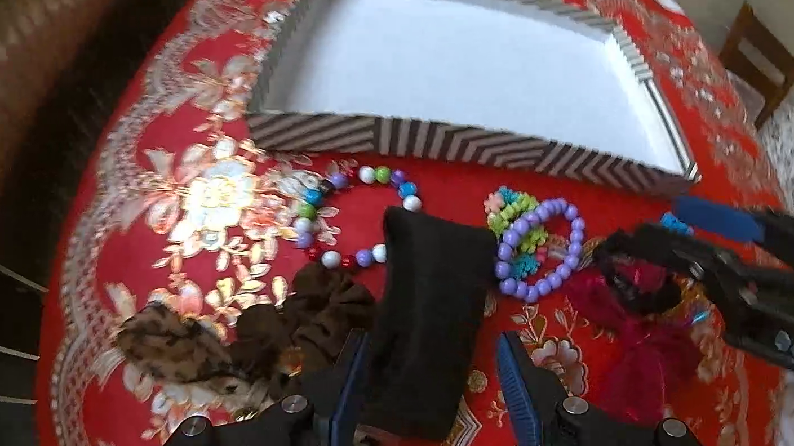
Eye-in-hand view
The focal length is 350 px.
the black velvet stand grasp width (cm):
4.6
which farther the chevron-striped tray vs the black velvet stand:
chevron-striped tray
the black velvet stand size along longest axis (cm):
10.4
